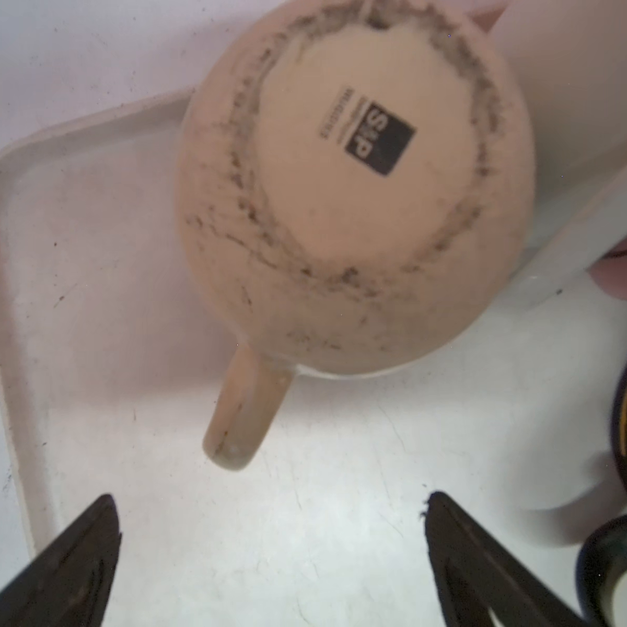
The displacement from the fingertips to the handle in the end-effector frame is 0.004 metres left, 0.019 metres up and 0.015 metres forward.
